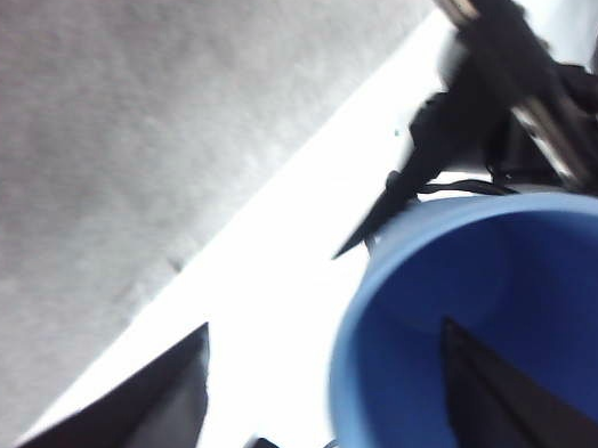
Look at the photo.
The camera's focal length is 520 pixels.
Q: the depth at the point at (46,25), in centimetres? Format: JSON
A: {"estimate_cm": 20.5}
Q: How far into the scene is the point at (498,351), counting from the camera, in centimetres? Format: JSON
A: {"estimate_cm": 17.4}
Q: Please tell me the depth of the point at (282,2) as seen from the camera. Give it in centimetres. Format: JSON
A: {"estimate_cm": 28.9}
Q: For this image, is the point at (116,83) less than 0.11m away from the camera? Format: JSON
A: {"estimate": false}
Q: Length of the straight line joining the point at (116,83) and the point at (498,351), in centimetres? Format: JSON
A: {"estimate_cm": 18.7}
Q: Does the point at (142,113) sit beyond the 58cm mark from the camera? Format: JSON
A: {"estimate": false}
